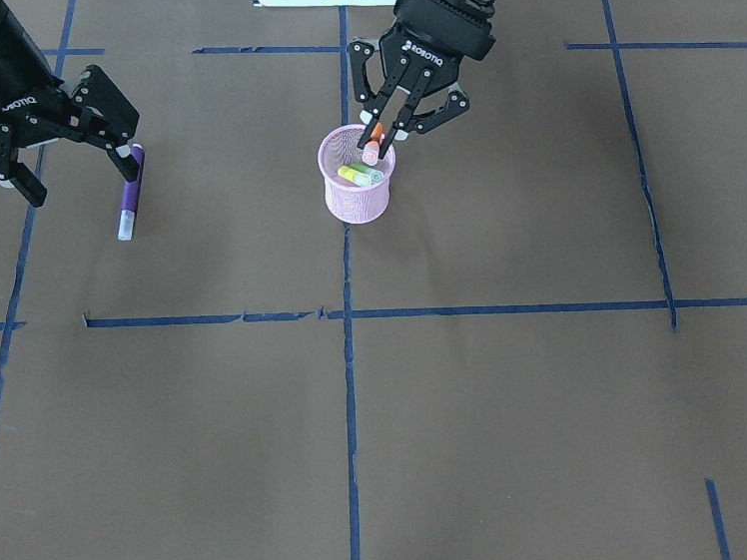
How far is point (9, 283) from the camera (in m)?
0.838
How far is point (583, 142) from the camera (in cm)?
95.6
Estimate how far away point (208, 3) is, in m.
1.017
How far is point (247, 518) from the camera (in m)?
0.739
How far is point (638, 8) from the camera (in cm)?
105.8
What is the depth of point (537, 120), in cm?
96.3
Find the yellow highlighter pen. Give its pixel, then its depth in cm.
(363, 180), 79.2 cm
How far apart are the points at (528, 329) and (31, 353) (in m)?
0.587
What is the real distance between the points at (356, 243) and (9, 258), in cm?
42.6
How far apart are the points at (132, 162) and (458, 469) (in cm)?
47.2
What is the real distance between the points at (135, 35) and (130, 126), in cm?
49.5
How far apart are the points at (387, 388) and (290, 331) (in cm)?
13.5
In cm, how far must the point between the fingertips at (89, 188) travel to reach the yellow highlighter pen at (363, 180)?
29.5
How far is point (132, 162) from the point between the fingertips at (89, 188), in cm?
5.8
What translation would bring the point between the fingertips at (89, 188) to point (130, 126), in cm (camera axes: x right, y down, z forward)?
5.8, -4.7, -5.6
